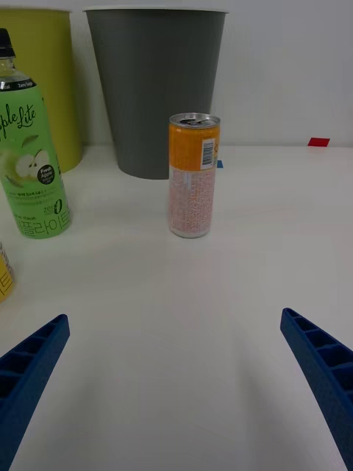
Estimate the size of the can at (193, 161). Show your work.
Physical span ≈ 13.8 cm
Edges: (193, 237), (194, 113)
Span in pixels = √((194 - 193)² + (237 - 113)²) = 124 px
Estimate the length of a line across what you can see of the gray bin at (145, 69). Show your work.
Physical span ≈ 22.6 cm
Edges: (149, 178), (156, 8)
Span in pixels = √((156 - 149)² + (178 - 8)²) = 170 px
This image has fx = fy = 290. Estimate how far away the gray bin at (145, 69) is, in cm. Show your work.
Depth = focal length × physical span / span in pixels = 290 × 22.6 / 170 = 38.6 cm
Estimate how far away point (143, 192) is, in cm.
44.5
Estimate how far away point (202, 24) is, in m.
0.354
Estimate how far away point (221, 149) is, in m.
0.604
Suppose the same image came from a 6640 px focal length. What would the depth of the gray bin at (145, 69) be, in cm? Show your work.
Depth = focal length × physical span / span in pixels = 6640 × 22.6 / 170 = 882.7 cm
